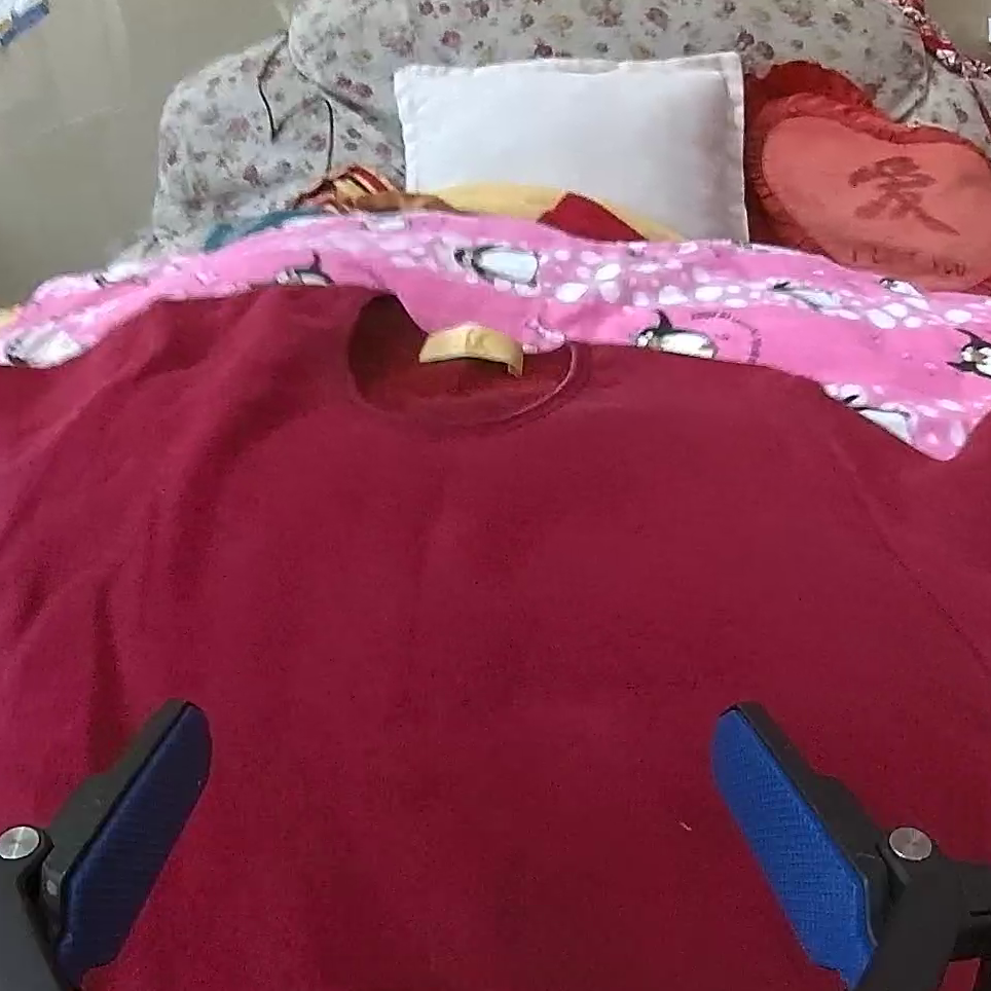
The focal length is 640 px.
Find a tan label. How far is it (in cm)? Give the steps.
Position in the image: (470, 343)
Edge pixels: (425, 340), (525, 354)
Apparent size = √((525 - 425)² + (354 - 340)²) = 101 px
Real size ≈ 4.7 cm
Depth = focal length × real size / apparent size = 640 × 4.7 / 101 = 29.8 cm
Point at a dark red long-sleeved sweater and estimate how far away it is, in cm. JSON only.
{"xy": [498, 583], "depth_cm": 18.6}
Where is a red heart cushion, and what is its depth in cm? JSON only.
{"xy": [898, 205], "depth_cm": 49.2}
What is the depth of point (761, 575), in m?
0.17
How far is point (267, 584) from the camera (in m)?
0.19
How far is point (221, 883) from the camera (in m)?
0.15
